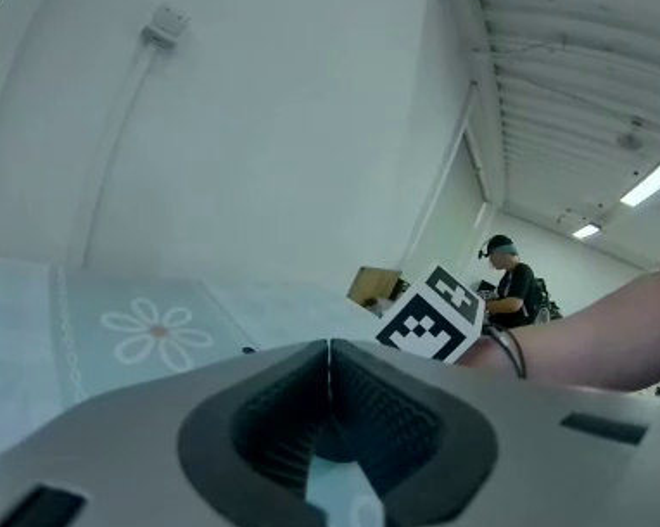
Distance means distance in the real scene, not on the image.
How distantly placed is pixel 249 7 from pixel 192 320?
774mm

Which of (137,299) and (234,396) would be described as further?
(137,299)

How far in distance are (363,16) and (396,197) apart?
0.986 metres

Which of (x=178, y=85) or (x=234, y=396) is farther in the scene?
(x=178, y=85)

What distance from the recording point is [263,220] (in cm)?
88.1

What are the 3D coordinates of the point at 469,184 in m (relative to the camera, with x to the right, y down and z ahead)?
(1.833, -0.994, 3.057)

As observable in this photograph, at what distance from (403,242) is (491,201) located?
3.486 meters

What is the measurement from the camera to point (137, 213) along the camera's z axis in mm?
575

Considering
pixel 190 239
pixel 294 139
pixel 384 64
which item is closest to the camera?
pixel 190 239

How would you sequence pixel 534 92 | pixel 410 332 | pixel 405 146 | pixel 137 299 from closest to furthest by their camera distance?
1. pixel 410 332
2. pixel 137 299
3. pixel 405 146
4. pixel 534 92

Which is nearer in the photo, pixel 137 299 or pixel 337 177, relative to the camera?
pixel 137 299

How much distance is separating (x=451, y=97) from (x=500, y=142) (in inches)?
61.90

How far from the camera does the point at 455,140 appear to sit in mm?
1726

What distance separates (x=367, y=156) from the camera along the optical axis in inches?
44.05

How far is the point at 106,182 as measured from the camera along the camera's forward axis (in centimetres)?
48.5

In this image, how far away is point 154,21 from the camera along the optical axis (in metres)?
0.357

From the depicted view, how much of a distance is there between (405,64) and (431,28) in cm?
35.4

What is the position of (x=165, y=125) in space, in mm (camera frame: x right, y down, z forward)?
(-411, -324, 518)

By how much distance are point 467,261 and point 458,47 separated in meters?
3.763

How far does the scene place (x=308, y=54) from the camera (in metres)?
0.669

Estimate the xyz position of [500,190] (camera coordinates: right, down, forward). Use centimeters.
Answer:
(296.2, -116.8, 391.2)

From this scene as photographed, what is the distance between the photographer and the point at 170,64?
448 mm

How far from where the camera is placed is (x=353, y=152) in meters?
1.041
